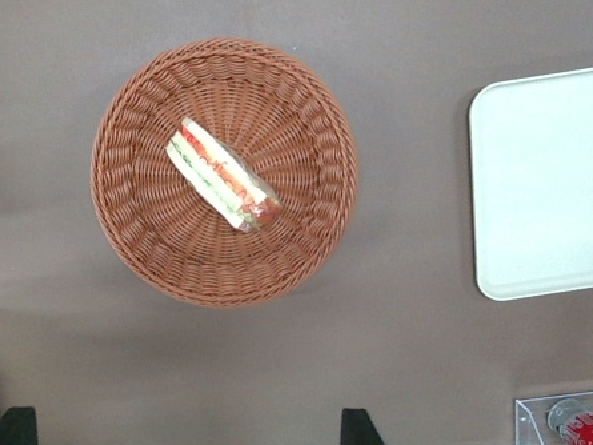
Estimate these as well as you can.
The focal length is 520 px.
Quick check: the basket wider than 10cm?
Yes
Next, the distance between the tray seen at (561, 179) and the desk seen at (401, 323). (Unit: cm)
25.7cm
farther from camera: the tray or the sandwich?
The tray
